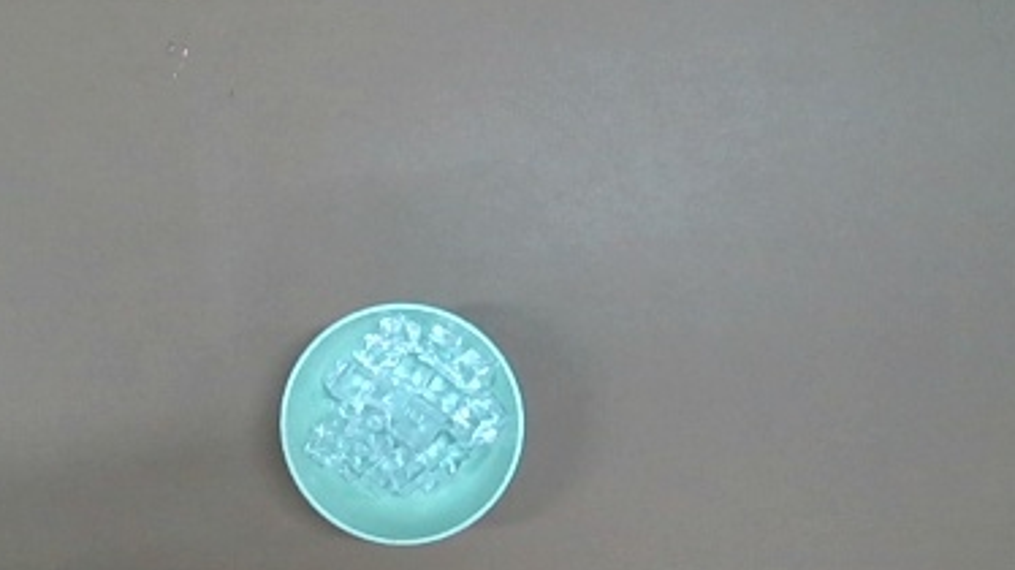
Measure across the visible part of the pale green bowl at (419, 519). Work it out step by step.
True size ≈ 13.4 cm
Opposite edges: (280, 424), (522, 424)
Apparent size = 522 - 280 = 242 px
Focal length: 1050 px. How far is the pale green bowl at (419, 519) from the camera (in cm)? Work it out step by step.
Distance = focal length * true size / apparent size = 1050 * 13.4 / 242 = 58.1 cm
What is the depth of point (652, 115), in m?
0.612
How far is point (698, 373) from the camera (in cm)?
62.6
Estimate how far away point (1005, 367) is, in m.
0.624
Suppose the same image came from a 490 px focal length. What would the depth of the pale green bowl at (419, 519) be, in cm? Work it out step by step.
Distance = focal length * true size / apparent size = 490 * 13.4 / 242 = 27.1 cm
